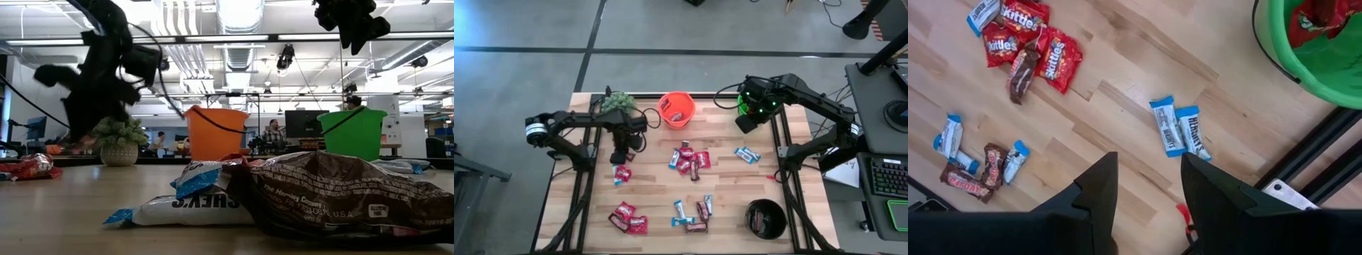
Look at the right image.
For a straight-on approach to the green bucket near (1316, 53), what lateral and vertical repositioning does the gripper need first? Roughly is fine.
8 inches right; 2 inches up
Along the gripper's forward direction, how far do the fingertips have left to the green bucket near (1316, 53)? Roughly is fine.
8 inches
